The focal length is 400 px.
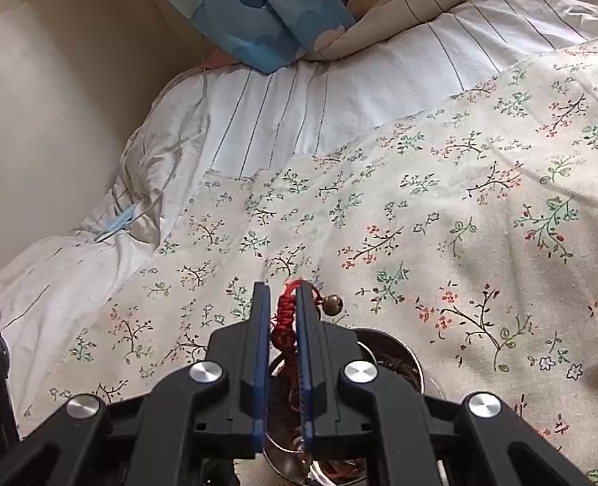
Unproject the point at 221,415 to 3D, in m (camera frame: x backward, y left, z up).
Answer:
(-0.075, 0.015, -0.036)

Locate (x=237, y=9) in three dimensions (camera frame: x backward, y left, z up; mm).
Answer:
(-768, 135, 521)

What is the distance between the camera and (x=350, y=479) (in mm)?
164

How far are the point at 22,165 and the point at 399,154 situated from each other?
0.775m

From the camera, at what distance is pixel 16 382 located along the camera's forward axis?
0.345 meters

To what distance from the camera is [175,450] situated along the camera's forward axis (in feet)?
0.197

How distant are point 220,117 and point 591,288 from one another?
2.225 ft

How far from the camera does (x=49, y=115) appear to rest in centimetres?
76.2

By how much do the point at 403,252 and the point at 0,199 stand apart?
79.4cm

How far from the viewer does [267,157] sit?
643 millimetres

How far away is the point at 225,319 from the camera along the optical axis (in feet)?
1.265

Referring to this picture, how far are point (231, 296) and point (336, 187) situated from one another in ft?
0.591

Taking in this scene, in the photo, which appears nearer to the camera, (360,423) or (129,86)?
(360,423)

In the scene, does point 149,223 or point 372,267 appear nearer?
point 372,267

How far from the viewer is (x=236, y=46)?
808mm

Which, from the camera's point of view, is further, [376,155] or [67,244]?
[67,244]

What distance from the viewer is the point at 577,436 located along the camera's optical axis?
0.139 metres
